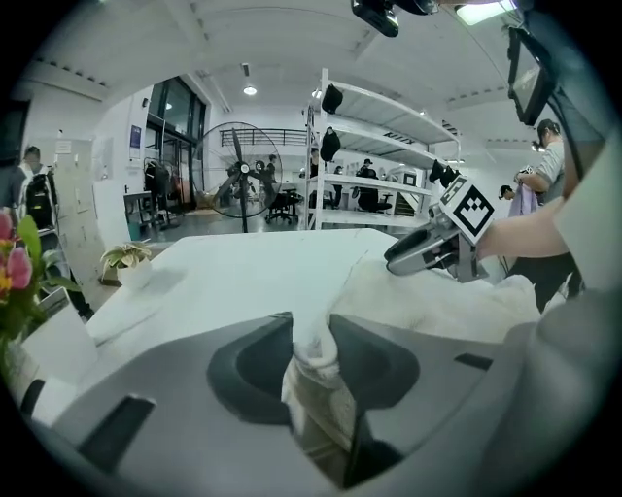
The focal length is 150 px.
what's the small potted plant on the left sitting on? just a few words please the white table
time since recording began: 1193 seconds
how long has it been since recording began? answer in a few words 1193 seconds
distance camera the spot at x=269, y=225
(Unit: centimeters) approximately 248.6 centimetres
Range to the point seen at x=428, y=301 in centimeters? approximately 16.7 centimetres
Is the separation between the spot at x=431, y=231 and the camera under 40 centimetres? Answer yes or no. yes
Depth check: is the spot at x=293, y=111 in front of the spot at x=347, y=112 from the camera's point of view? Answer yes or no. no
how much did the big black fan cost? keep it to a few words can't tell from a photo
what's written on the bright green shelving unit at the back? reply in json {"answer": "the shelving unit isn't green, it's white, and no writing is readable on it"}
